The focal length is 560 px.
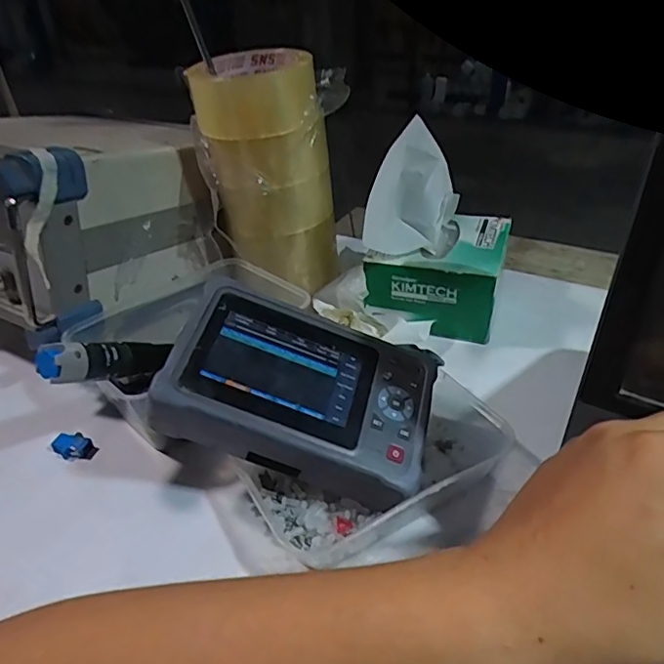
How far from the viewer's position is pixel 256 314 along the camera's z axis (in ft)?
1.24

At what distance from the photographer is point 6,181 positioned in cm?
37.6

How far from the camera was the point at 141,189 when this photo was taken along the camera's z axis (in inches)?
18.52

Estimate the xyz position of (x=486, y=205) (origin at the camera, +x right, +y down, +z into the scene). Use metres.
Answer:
(0.698, -0.570, 2.517)

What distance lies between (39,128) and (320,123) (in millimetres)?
330

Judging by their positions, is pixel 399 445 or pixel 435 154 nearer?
pixel 399 445

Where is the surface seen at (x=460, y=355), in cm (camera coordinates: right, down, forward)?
(11.4, 2.1, 49.7)

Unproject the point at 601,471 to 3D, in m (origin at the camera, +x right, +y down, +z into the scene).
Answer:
(0.099, 0.051, 0.206)

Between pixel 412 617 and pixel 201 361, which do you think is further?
pixel 201 361

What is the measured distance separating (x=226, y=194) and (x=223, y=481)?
250 mm

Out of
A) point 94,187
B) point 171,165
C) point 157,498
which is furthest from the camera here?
point 171,165

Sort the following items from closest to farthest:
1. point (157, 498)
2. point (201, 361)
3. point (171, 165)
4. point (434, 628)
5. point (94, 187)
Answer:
point (434, 628) < point (201, 361) < point (157, 498) < point (94, 187) < point (171, 165)

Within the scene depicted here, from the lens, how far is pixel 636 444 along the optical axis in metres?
0.21

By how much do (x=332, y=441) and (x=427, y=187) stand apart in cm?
25.6

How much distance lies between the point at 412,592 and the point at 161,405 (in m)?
0.18

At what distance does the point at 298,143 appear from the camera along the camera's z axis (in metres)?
0.47

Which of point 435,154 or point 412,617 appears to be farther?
point 435,154

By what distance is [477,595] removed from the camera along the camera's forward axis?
0.660 feet

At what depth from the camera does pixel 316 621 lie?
0.677 feet

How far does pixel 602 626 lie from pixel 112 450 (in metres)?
0.35

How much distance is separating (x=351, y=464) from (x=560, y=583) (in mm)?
153

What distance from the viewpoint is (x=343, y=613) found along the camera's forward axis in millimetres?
205

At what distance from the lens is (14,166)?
378 millimetres
